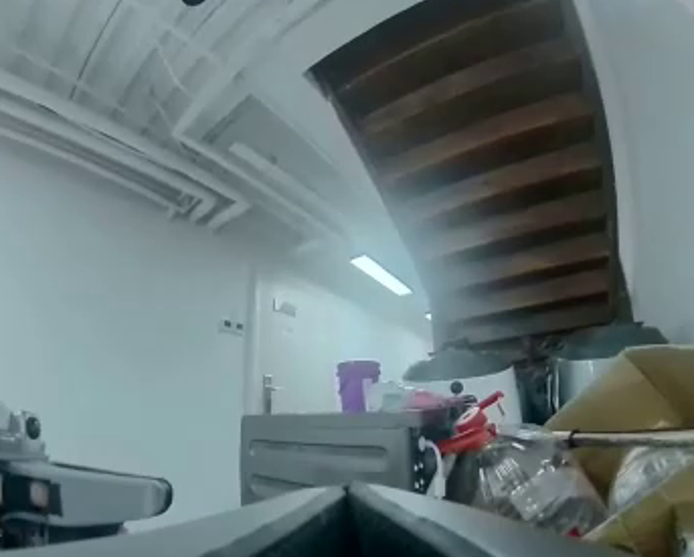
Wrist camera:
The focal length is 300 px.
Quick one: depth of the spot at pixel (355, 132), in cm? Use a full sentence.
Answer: Along the camera's viewing axis, the spot at pixel (355, 132) is 160.7 centimeters out.
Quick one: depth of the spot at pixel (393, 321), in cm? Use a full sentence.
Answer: Along the camera's viewing axis, the spot at pixel (393, 321) is 421.1 centimeters out.
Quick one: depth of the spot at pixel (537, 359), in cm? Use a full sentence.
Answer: Along the camera's viewing axis, the spot at pixel (537, 359) is 186.9 centimeters out.
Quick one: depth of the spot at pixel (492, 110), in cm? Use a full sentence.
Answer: Along the camera's viewing axis, the spot at pixel (492, 110) is 142.5 centimeters out.
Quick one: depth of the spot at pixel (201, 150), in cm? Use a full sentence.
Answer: Along the camera's viewing axis, the spot at pixel (201, 150) is 167.1 centimeters out.
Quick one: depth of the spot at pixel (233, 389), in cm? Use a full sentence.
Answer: Along the camera's viewing axis, the spot at pixel (233, 389) is 205.5 centimeters out.
